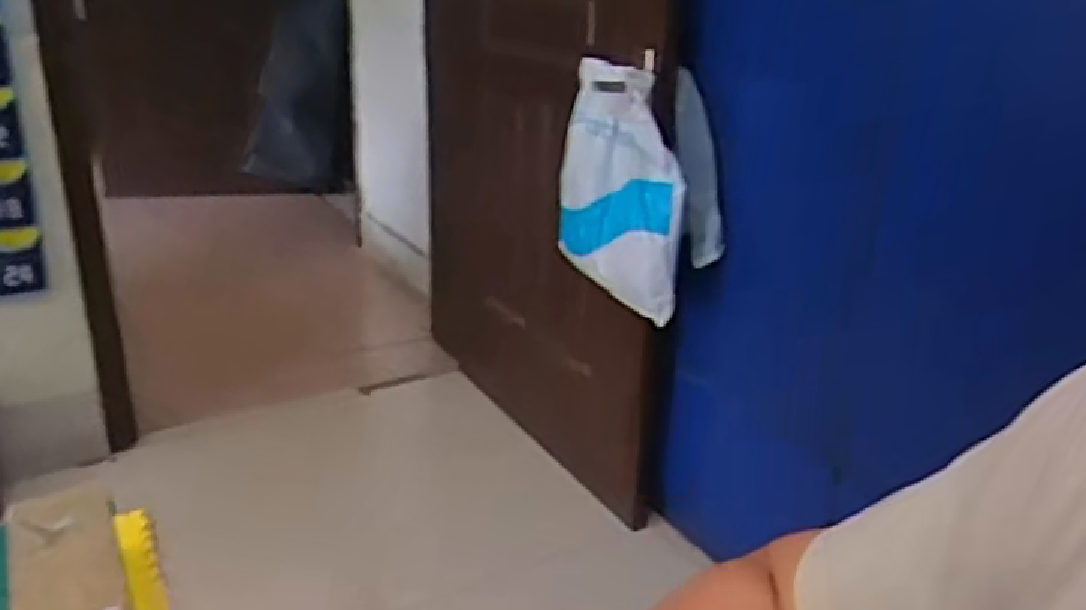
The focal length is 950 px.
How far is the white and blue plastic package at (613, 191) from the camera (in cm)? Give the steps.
Endpoints: (633, 67), (611, 296)
Physical span ≈ 34.9 cm
Span in the image = sqrt((633 - 611)^2 + (296 - 67)^2) = 230 px
Distance from the camera = focal length * physical span / span in the image = 950 * 34.9 / 230 = 144.2 cm
